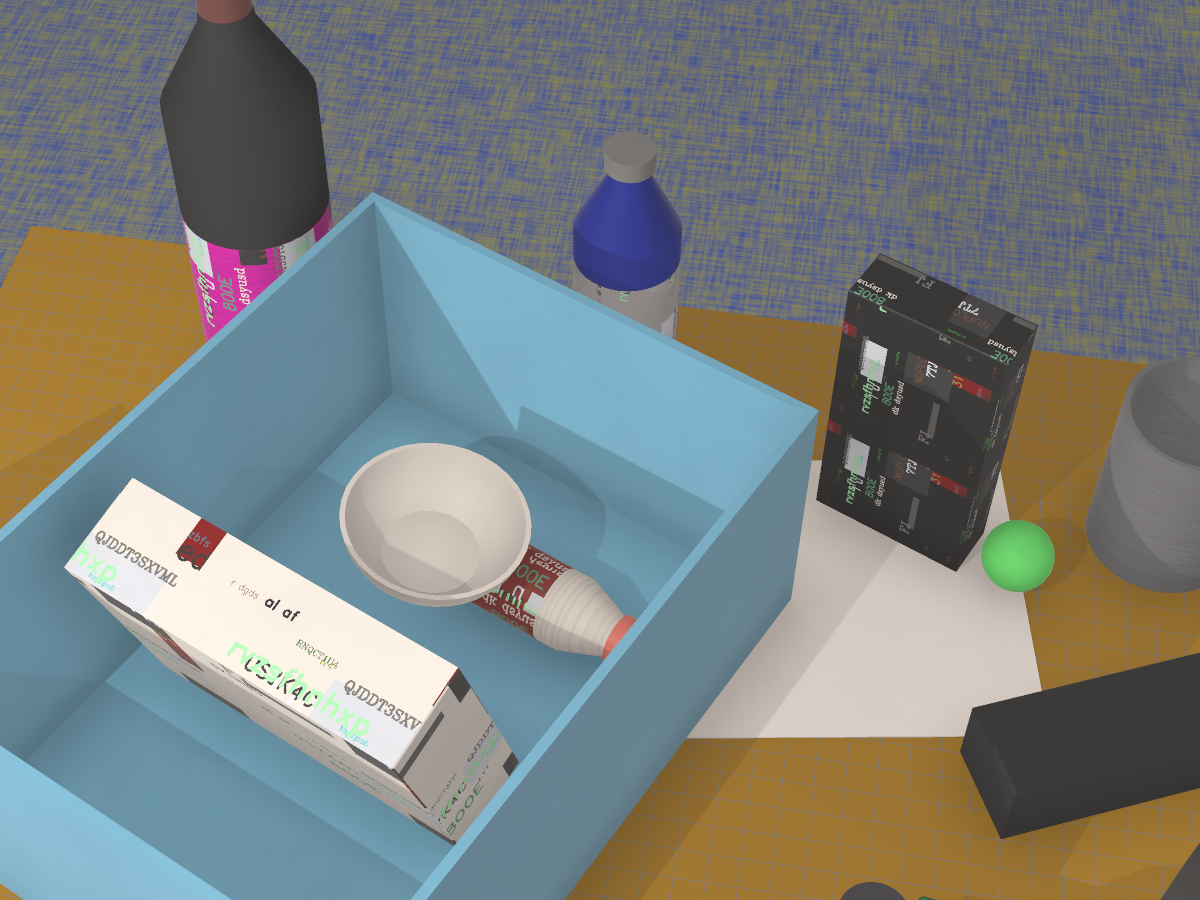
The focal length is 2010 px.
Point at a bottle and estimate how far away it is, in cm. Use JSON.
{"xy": [243, 157], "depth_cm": 110.9}
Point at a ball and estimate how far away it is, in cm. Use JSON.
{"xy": [1017, 555], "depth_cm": 117.3}
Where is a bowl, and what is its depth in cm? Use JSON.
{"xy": [434, 524], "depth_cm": 116.0}
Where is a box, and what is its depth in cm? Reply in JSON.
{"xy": [297, 660], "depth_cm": 97.9}
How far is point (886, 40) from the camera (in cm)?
277.2
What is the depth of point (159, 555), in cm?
101.5
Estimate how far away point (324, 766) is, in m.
1.115
